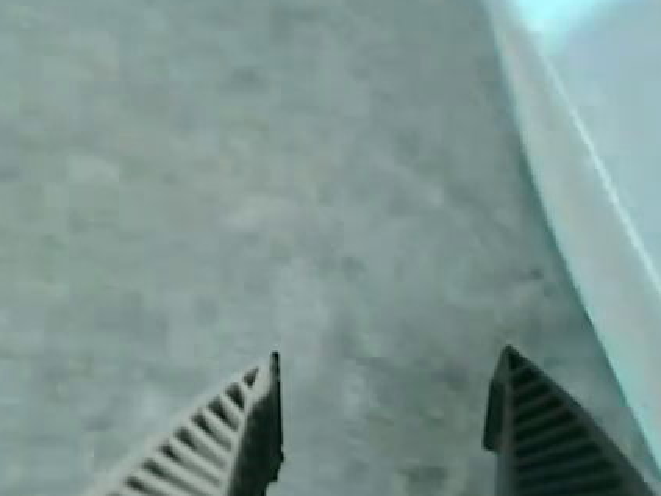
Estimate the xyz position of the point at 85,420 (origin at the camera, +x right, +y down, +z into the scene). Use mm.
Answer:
(-73, 51, 212)

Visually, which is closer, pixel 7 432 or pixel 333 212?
pixel 7 432

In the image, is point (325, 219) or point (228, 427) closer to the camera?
point (228, 427)

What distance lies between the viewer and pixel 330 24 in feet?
0.91

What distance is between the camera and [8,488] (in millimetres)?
204

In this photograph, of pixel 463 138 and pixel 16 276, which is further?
pixel 463 138

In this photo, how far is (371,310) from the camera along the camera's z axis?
228 mm

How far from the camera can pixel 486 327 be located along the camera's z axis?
0.744ft

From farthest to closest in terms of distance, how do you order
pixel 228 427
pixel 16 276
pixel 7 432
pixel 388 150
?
pixel 388 150 > pixel 16 276 > pixel 7 432 > pixel 228 427

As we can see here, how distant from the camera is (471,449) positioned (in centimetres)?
21.0

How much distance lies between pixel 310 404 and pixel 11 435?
87 millimetres

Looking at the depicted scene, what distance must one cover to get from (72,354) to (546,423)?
161 mm

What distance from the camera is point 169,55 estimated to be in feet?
0.88

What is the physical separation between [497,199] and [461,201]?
0.042 ft

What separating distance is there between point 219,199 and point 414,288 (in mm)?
73

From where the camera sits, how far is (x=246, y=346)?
0.22 meters

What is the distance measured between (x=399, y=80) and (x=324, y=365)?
11.3 centimetres

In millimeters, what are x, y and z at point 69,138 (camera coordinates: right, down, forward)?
(-90, -38, 253)

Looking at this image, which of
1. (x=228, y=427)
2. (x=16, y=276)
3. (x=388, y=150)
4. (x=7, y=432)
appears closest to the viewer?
(x=228, y=427)

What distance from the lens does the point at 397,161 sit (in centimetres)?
25.2

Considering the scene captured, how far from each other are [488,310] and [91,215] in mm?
136

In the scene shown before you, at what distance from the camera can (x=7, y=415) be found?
21.2 centimetres

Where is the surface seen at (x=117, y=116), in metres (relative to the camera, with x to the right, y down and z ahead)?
(-0.075, -0.046, 0.257)
